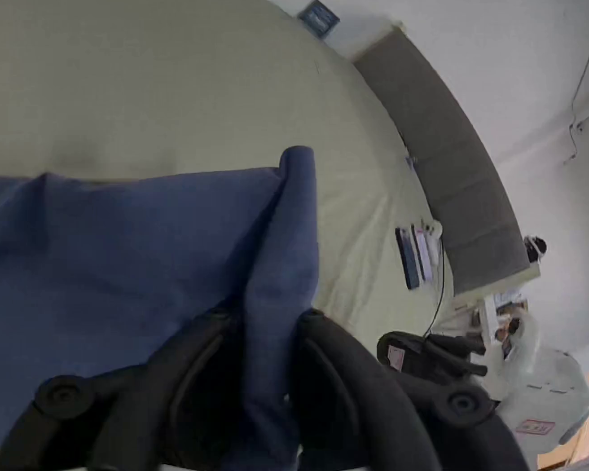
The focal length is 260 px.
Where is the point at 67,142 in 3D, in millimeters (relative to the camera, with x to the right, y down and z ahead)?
(-183, -68, 139)

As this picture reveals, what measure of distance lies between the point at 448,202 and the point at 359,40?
0.887 m

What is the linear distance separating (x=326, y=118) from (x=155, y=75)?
1.215ft

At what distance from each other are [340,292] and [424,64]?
3.267 ft

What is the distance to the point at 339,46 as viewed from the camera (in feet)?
3.272

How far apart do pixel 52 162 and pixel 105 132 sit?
2.24 inches

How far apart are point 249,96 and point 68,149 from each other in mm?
270

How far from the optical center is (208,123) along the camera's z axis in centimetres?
26.0

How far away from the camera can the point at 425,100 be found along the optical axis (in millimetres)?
803

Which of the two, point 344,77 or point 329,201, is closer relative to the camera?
point 329,201

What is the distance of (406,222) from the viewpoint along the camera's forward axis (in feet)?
2.139

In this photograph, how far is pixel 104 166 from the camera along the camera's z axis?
0.534 ft

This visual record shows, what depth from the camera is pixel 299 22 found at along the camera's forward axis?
2.424 feet

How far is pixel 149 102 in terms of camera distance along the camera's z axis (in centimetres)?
20.8

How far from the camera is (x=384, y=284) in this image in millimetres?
458

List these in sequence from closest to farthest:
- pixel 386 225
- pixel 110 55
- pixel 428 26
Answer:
pixel 110 55, pixel 386 225, pixel 428 26

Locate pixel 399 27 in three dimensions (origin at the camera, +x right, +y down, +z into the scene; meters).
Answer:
(0.523, -0.924, 0.840)

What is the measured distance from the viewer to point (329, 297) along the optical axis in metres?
0.329

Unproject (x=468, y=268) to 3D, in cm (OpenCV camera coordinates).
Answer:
(58.1, 13.1, 73.3)

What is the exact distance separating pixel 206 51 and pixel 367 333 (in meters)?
0.496

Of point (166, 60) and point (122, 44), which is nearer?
point (122, 44)

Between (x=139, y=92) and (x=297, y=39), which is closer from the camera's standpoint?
(x=139, y=92)

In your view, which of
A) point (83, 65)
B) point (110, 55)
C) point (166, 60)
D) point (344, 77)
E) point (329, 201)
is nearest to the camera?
point (83, 65)
